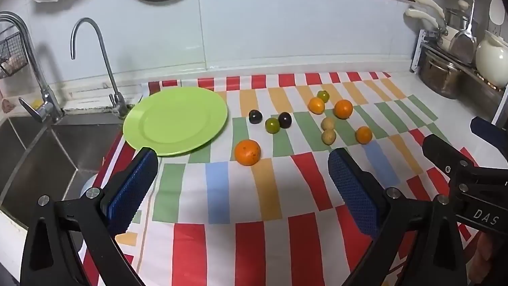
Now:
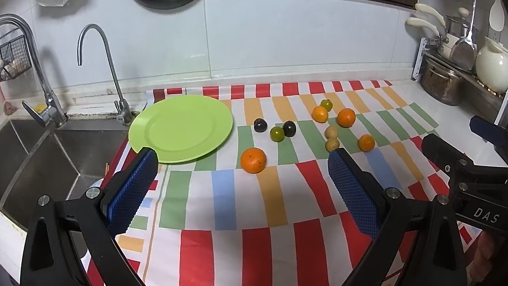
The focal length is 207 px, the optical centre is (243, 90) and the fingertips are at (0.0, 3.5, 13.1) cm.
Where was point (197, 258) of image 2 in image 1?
[190, 252]
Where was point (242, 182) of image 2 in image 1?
[236, 174]
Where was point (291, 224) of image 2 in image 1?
[285, 218]
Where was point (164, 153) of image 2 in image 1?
[158, 145]
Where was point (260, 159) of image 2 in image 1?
[254, 151]
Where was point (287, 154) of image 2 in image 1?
[282, 146]
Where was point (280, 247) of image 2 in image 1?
[274, 241]
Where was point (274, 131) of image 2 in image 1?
[269, 123]
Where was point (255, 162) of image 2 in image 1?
[250, 154]
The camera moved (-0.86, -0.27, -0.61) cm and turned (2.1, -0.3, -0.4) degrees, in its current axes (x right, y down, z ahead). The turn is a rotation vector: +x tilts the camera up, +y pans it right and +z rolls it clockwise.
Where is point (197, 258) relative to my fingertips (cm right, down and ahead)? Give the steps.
In image 1: (190, 252)
Lens distortion: too large to triangulate
Estimated depth ≈ 18.6 cm
Right of the camera ≈ -5.5 cm
Down from the camera ≈ 20.4 cm
Offset = (right, down, depth) - fingertips = (-5.5, 20.4, 18.6) - (0.0, 3.5, 13.1) = (-5.5, 16.9, 5.5) cm
Is that point where the fingertips would close? no
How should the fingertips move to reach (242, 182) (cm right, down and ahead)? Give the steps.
In image 1: (236, 174)
Lens distortion: small
With the camera's turn undone = (236, 174) rotated by (-2.1, 0.3, 0.4) degrees = (236, 183)
Parallax in x = 236 - 242 = -6 px, too small to triangulate
Estimated depth ≈ 29.8 cm
Right of the camera ≈ -0.1 cm
Down from the camera ≈ 14.1 cm
Offset = (right, down, depth) - fingertips = (-0.1, 14.1, 29.8) - (0.0, 3.5, 13.1) = (-0.1, 10.6, 16.7) cm
Is that point where the fingertips would close? no
